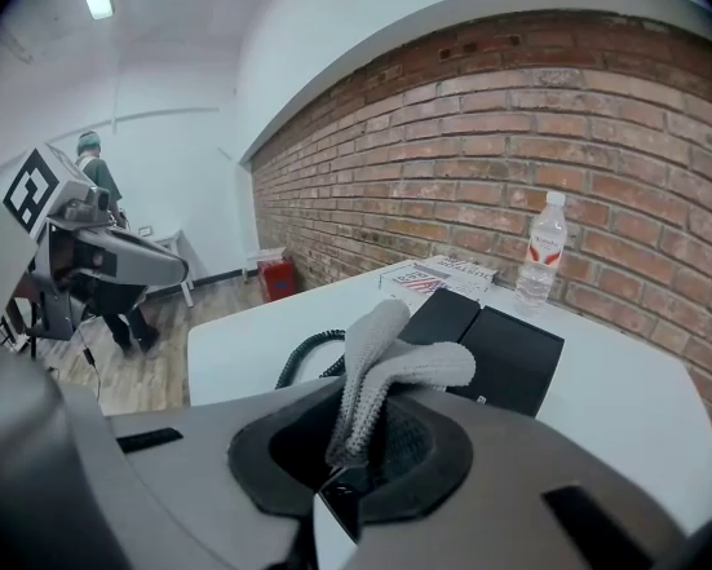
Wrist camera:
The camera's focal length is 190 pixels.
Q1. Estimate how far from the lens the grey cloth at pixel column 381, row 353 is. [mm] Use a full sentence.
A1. The depth of the grey cloth at pixel column 381, row 353 is 102 mm.

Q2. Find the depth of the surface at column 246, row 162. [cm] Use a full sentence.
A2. The z-distance from the camera to the surface at column 246, row 162 is 189.8 cm.

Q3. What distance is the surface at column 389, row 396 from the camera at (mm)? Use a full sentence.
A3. Relative to the camera, the surface at column 389, row 396 sits at a depth of 80 mm.

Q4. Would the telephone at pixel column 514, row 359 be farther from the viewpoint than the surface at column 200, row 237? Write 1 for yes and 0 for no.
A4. 0

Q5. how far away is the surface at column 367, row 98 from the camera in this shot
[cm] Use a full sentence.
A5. In this image, the depth of the surface at column 367, row 98 is roughly 55.2 cm.

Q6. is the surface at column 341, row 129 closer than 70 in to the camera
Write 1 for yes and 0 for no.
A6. 1

